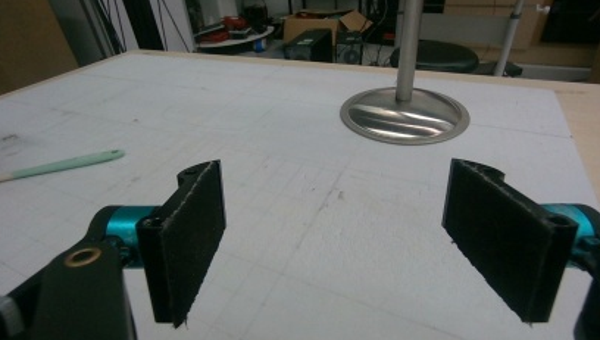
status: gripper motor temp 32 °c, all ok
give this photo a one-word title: workshop
How far does the camera sit from the point at (x=65, y=167) (m)? 0.337 meters
nearer the camera? the surface at (x=280, y=96) or the point at (x=405, y=115) the point at (x=405, y=115)
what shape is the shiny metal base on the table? round and flat
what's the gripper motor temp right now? the gripper motor is at 32 °c.
Can you tell if the surface at (x=159, y=220) is more than 0.039 meters away from the camera? (Y/N) Y
Is the surface at (x=596, y=203) less than 0.5 meters away from where the picture was taken? (Y/N) Y
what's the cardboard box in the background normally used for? storing or shipping things
